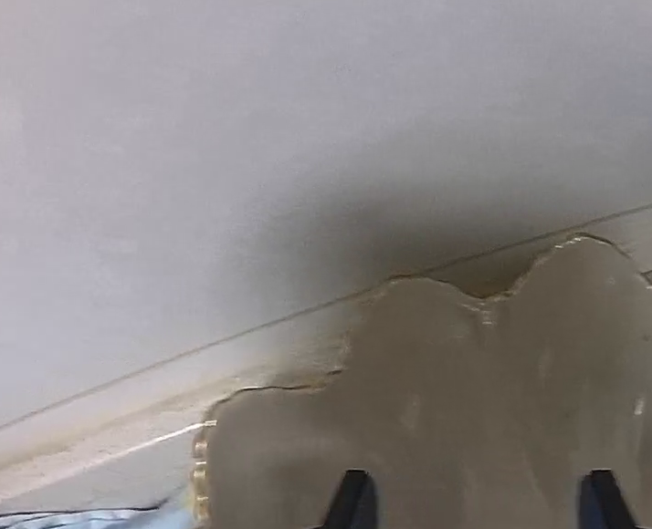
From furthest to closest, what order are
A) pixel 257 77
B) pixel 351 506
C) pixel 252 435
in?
1. pixel 252 435
2. pixel 257 77
3. pixel 351 506

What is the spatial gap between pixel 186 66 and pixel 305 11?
2.9 centimetres

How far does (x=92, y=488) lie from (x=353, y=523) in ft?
0.453

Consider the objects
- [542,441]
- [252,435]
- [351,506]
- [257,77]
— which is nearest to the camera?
[351,506]

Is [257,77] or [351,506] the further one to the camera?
[257,77]

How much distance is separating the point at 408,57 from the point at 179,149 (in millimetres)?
61

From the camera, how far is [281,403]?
0.155 meters

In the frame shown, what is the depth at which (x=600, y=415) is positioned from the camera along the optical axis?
0.554 ft

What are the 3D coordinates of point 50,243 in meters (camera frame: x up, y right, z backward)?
(0.008, -0.077, -0.142)

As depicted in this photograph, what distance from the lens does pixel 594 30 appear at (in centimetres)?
13.7

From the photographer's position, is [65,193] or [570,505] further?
[570,505]

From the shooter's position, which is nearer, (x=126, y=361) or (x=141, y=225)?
(x=141, y=225)

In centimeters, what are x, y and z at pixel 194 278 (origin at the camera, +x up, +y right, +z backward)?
(-0.3, -4.0, -16.5)

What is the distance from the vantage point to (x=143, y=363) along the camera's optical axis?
0.183 metres

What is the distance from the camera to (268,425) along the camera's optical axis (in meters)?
0.153

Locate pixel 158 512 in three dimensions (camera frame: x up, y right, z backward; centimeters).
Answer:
(-9.0, -6.9, -19.6)

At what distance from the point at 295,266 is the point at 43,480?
5.08 inches

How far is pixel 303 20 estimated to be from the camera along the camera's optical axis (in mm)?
122

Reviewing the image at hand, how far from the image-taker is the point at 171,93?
0.413 ft

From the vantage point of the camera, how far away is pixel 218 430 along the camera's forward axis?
0.146 meters

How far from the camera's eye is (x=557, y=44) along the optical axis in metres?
0.139

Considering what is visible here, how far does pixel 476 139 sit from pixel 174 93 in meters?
0.085

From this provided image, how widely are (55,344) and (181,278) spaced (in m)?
0.049
